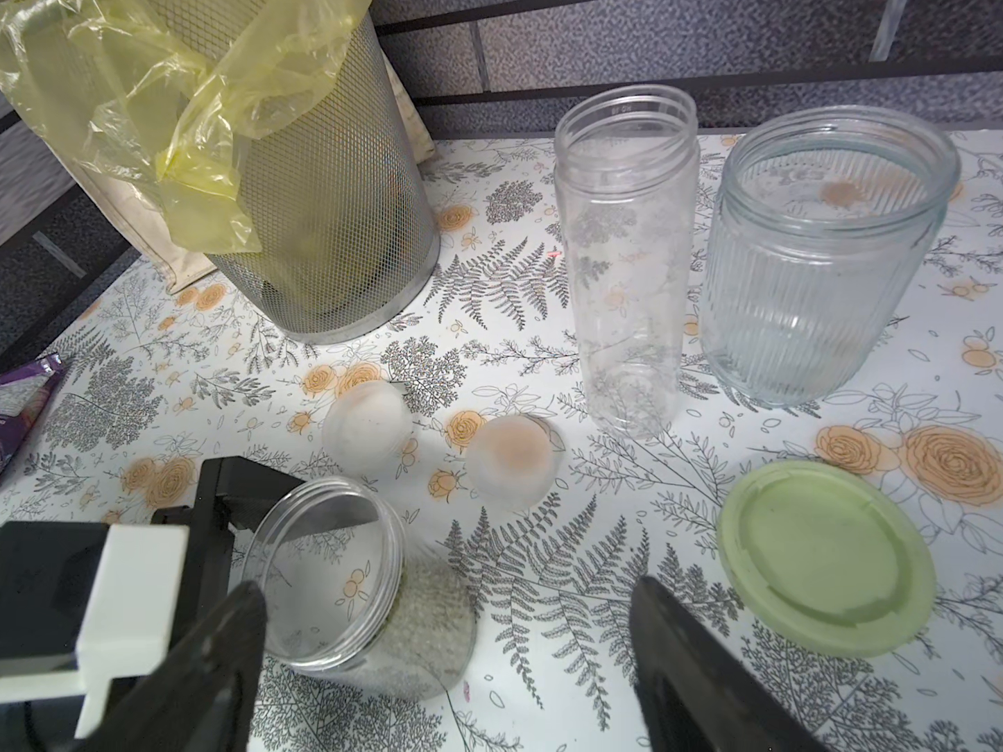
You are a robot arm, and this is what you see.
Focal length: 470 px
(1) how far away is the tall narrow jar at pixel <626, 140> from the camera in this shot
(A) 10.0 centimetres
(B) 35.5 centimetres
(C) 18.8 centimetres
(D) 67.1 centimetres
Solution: C
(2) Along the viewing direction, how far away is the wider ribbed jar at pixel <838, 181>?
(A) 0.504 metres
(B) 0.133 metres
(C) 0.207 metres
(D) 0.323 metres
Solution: C
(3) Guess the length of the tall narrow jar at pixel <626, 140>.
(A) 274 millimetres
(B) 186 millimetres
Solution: B
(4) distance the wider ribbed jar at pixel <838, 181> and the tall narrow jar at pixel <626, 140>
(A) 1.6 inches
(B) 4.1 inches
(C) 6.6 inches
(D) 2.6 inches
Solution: B
